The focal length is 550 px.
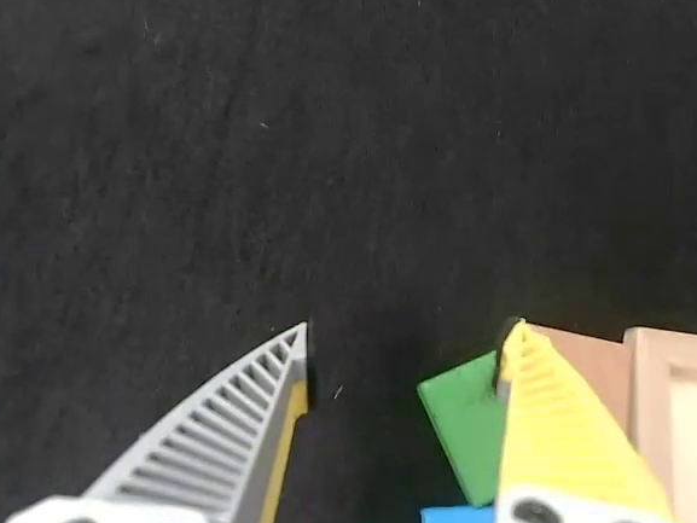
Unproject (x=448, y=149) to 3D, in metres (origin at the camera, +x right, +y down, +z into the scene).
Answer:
(0.033, -0.038, 0.184)

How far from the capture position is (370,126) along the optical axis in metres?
0.185

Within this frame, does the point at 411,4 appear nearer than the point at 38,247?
No

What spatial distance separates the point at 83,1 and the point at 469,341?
178 mm

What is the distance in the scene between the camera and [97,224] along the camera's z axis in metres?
0.174

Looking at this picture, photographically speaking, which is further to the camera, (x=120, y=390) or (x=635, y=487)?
(x=120, y=390)

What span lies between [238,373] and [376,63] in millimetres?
128

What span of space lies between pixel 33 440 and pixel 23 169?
85 millimetres

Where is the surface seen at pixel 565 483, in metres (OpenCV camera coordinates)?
(0.033, 0.033, 0.084)

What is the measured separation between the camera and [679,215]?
0.588 feet

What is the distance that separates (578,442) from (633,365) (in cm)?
8.0

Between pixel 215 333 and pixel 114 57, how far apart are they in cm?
10.4

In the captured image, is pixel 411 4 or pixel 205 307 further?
pixel 411 4

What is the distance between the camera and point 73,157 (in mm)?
179

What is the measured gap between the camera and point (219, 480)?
0.280ft

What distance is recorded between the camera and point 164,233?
0.569 ft

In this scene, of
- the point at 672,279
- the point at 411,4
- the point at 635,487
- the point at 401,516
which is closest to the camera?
the point at 635,487

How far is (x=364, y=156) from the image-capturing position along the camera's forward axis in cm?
18.2

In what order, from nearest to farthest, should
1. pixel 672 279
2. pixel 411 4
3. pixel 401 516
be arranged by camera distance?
1. pixel 401 516
2. pixel 672 279
3. pixel 411 4

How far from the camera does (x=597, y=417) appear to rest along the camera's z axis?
0.320ft

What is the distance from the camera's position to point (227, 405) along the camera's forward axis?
100 mm

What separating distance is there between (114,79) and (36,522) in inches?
6.14

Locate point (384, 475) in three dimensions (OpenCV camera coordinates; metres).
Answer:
(0.010, 0.060, 0.156)
